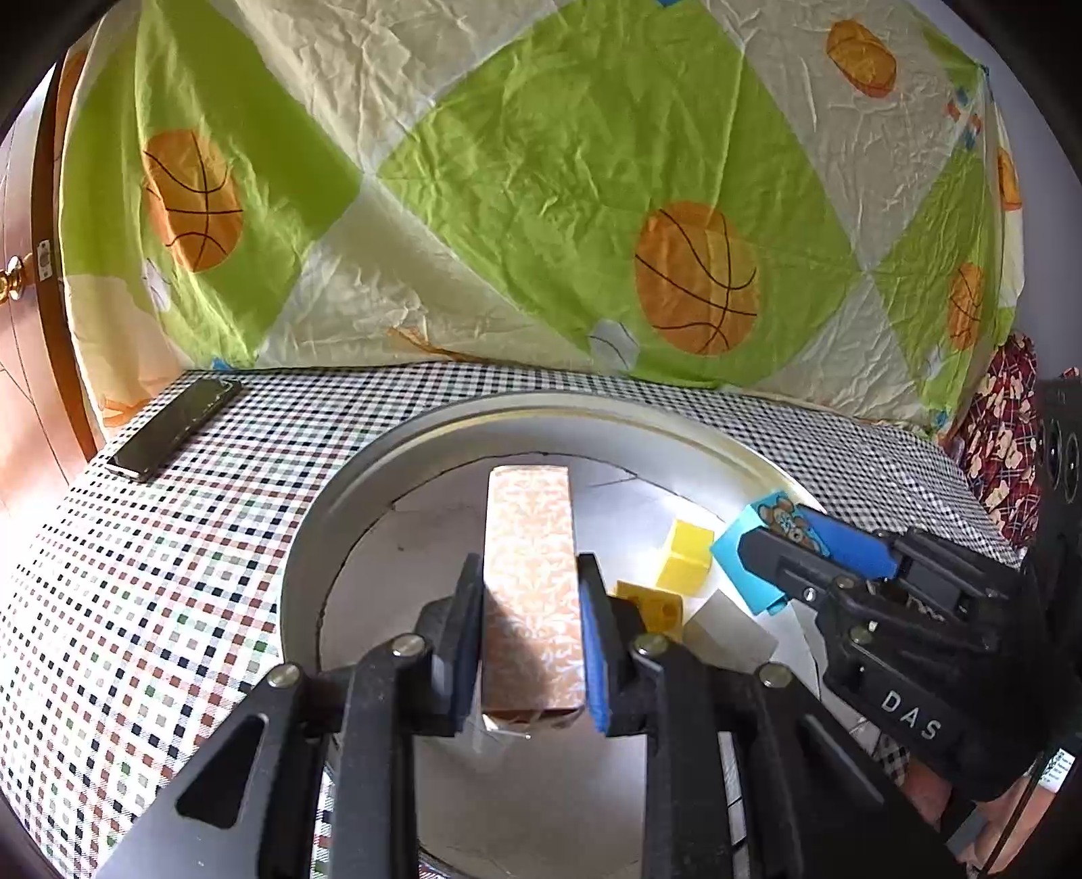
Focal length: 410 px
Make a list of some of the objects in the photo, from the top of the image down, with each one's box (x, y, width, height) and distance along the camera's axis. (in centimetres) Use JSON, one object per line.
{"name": "round metal tray", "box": [281, 392, 538, 487], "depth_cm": 26.2}
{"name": "yellow block", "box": [656, 520, 58, 76], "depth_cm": 20.1}
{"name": "yellow block", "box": [615, 581, 68, 61], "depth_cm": 15.9}

